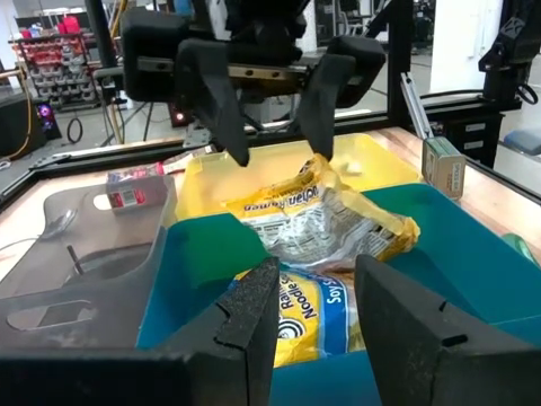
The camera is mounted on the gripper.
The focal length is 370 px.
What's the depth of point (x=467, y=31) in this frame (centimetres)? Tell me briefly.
The camera sees point (x=467, y=31) at a depth of 299.9cm.
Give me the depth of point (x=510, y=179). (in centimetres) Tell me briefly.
Along the camera's viewing axis, point (x=510, y=179) is 47.9cm out.
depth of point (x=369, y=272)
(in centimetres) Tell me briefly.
By my estimate, point (x=369, y=272) is 9.1cm from the camera.
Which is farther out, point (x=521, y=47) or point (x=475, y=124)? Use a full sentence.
Depth comparison of point (x=521, y=47) and point (x=475, y=124): the farther is point (x=475, y=124).
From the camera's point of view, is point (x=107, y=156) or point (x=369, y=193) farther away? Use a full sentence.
Of point (x=369, y=193) and point (x=107, y=156), the one with the larger depth is point (x=107, y=156).
